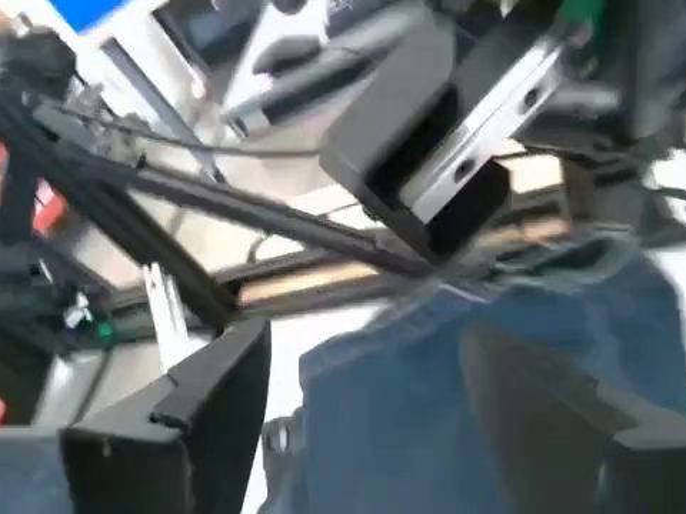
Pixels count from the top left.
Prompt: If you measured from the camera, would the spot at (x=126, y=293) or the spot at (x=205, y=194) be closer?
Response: The spot at (x=205, y=194)

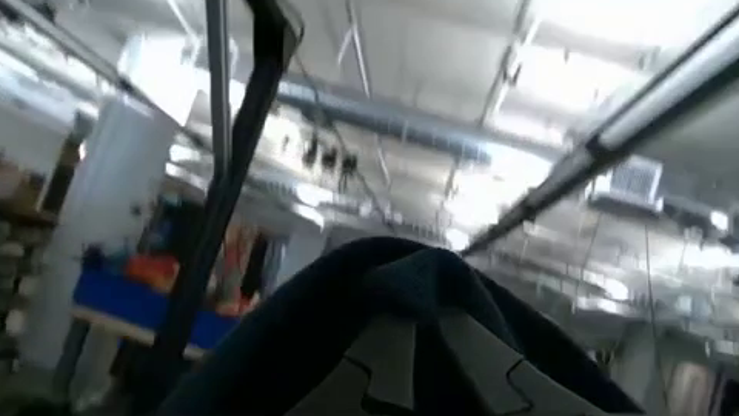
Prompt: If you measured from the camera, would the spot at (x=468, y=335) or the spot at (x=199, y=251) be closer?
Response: The spot at (x=468, y=335)

